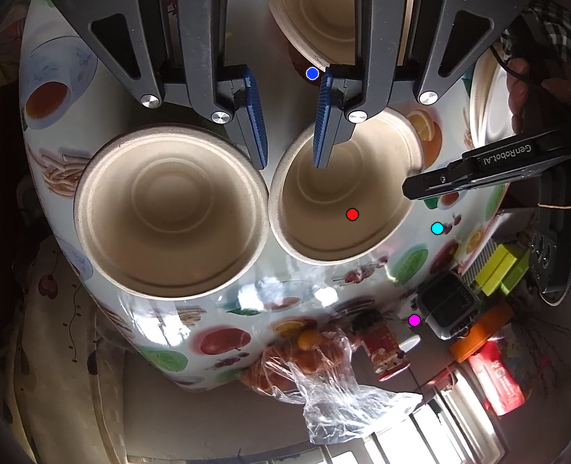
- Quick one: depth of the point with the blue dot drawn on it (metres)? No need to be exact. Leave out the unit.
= 0.14
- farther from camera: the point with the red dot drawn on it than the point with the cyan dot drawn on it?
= no
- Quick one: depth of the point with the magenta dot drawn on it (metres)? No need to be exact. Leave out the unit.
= 0.58
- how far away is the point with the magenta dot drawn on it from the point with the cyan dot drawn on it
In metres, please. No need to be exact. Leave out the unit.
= 0.40
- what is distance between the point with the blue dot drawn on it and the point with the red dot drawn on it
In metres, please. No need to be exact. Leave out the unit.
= 0.13
